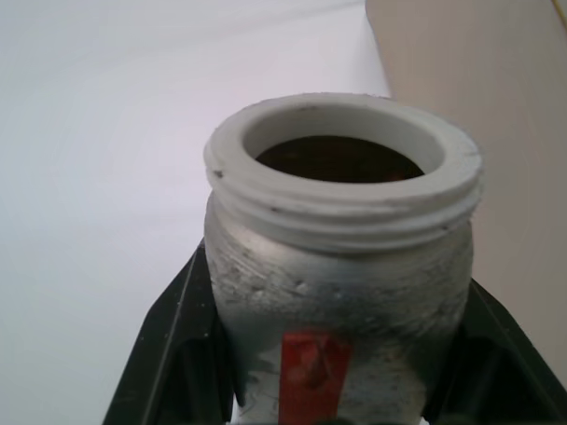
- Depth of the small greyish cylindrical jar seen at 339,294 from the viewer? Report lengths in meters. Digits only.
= 0.053
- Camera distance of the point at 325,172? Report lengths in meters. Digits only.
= 0.071
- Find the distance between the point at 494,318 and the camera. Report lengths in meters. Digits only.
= 0.065
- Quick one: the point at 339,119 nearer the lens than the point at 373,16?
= Yes
